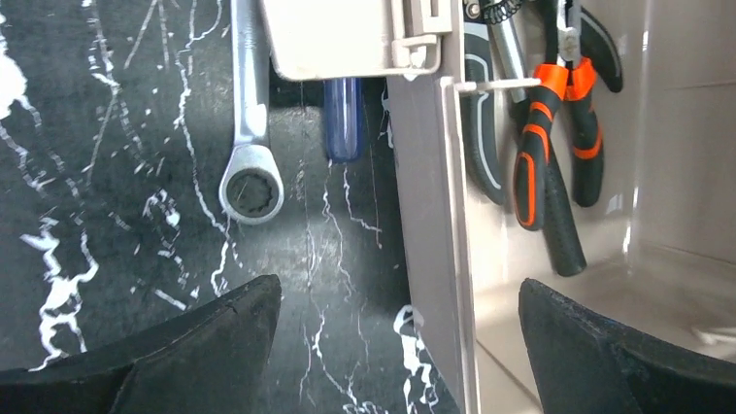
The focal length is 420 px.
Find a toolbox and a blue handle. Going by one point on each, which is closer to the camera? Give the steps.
Toolbox: at (710, 189), depth ≈ 26.7 cm
Blue handle: at (341, 89), depth ≈ 21.5 cm
Comparison: 21.5 < 26.7
Closer to the camera: blue handle
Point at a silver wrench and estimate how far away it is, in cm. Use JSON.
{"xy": [250, 194], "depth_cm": 22.4}
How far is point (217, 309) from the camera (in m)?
0.108
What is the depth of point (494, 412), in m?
0.210
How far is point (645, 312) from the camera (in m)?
0.288
